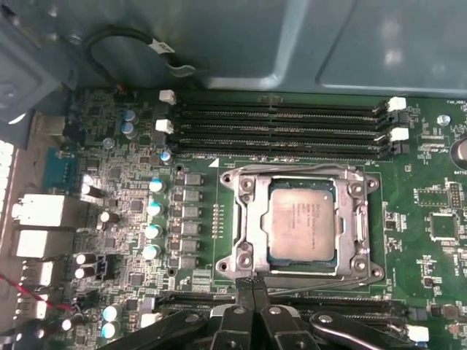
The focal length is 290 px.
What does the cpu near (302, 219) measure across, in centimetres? 4.4 centimetres
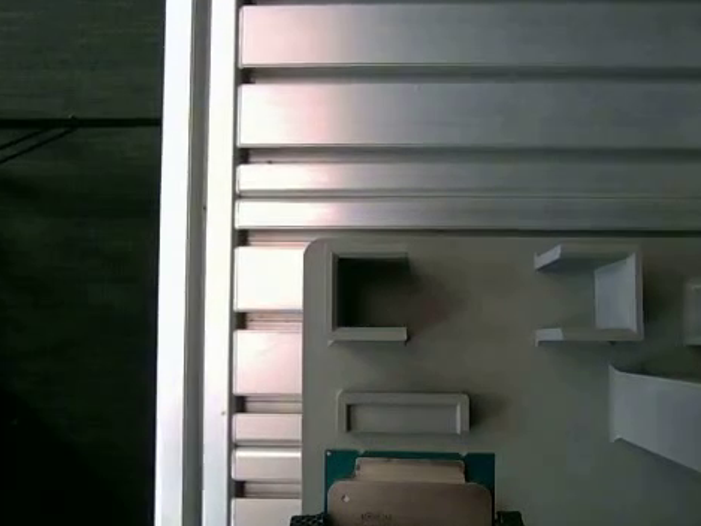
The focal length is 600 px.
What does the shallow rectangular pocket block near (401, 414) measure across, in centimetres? 1.9 centimetres
